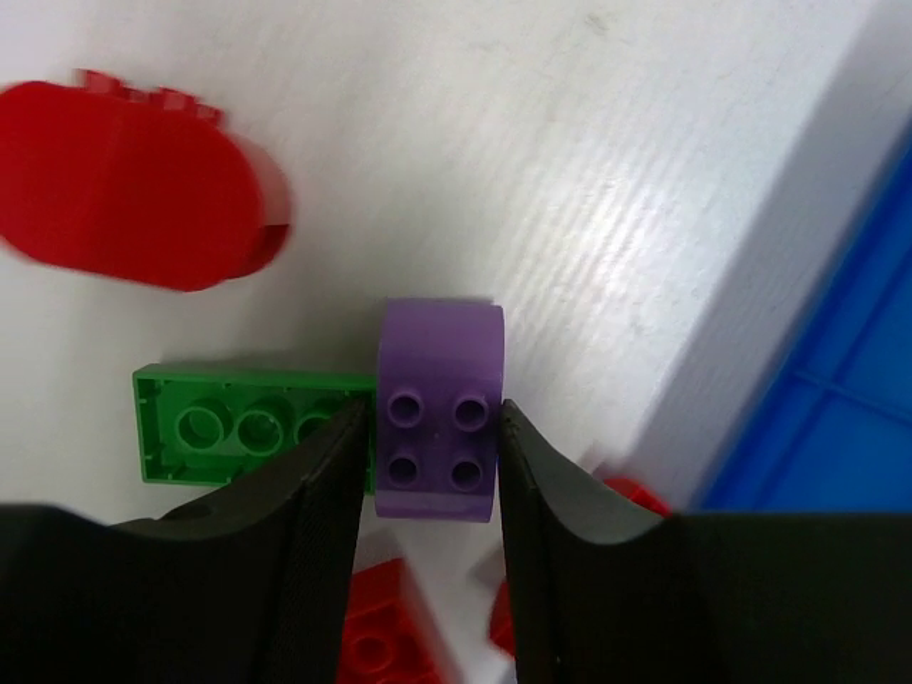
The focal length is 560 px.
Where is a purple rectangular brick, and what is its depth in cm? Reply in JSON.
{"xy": [442, 348], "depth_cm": 13.9}
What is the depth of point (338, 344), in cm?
15.9
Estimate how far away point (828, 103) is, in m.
0.151
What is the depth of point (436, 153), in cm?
14.9
